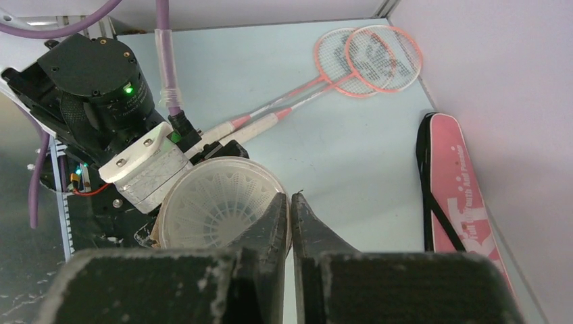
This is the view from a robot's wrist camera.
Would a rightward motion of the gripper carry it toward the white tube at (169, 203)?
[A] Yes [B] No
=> [B]
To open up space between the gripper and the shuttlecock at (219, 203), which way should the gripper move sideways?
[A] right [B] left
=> [A]
